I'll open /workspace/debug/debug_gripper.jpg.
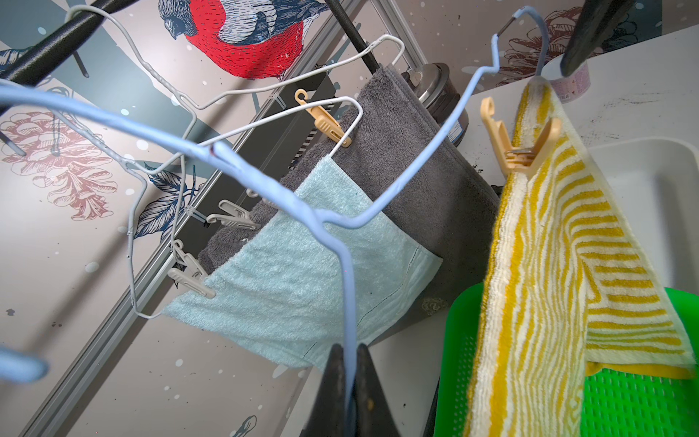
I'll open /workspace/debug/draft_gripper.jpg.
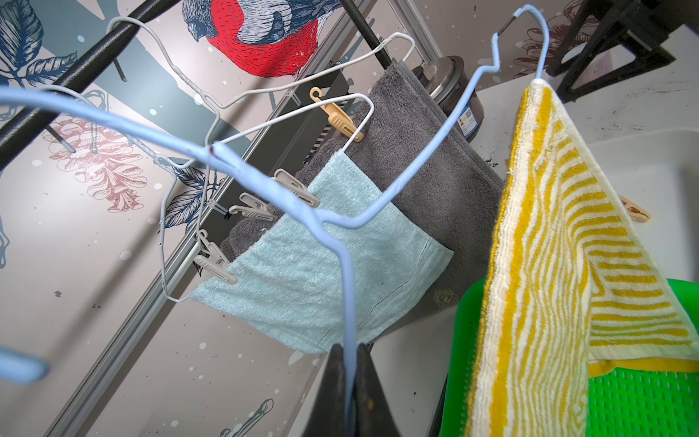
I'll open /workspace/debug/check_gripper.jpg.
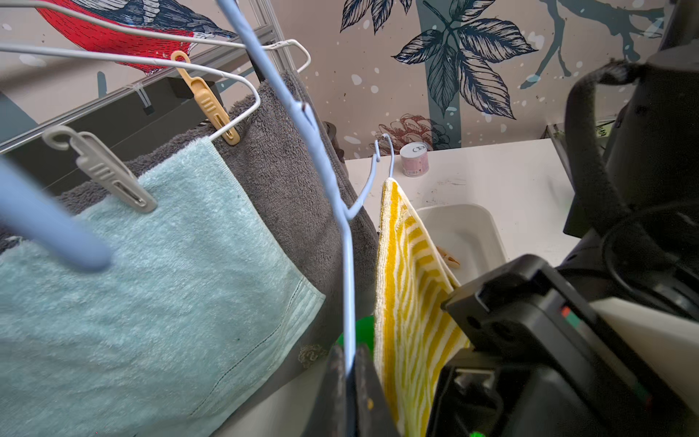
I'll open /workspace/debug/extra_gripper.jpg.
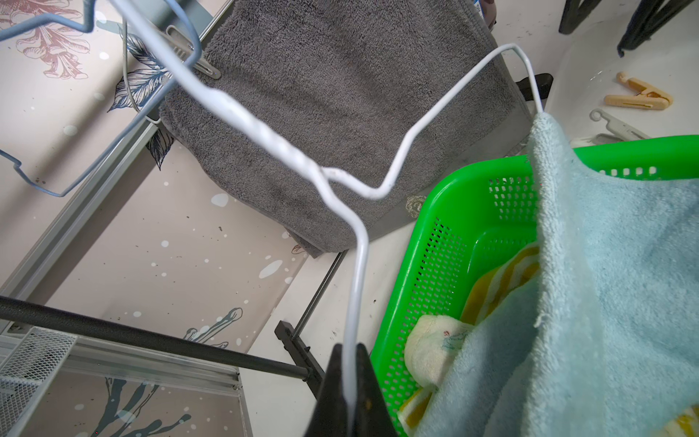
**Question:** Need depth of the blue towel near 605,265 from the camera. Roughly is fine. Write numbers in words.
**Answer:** Nineteen centimetres

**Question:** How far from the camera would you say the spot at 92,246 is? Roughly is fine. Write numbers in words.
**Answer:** Forty-five centimetres

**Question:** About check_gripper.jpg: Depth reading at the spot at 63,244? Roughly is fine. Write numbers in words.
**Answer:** Sixteen centimetres

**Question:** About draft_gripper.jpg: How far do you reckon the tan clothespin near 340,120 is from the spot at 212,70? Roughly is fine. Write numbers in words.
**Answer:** Forty-one centimetres

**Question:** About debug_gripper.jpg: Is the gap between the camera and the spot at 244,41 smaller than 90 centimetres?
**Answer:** Yes

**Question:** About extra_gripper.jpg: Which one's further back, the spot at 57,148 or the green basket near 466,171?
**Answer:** The spot at 57,148

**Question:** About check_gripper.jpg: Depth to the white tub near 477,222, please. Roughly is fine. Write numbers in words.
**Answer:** Forty-nine centimetres

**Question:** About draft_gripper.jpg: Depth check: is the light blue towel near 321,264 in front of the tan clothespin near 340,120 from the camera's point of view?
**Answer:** No

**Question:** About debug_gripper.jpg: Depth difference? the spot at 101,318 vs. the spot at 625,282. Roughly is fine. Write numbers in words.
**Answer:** Eighteen centimetres

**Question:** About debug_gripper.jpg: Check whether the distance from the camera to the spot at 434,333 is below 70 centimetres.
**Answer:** Yes

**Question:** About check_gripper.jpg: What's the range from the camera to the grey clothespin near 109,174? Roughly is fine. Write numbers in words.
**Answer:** Fifteen centimetres

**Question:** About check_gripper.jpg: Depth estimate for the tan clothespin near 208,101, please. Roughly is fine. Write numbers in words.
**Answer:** Twenty centimetres

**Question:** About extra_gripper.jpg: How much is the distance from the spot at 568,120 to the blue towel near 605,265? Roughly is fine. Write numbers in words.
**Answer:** Twenty-four centimetres

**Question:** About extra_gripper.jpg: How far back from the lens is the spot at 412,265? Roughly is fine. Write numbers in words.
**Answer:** Twenty-nine centimetres

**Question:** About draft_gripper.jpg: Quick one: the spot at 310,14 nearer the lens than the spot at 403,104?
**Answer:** No

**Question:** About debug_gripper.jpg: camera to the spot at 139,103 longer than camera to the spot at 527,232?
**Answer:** Yes

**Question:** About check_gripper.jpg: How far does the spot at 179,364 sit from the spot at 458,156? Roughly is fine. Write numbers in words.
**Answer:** Seventy-four centimetres

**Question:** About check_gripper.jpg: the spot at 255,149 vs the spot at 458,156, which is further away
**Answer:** The spot at 458,156

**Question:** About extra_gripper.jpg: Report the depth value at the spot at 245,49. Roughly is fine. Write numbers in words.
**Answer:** Twenty-eight centimetres

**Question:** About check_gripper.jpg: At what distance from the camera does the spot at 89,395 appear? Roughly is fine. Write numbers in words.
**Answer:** Twenty-one centimetres

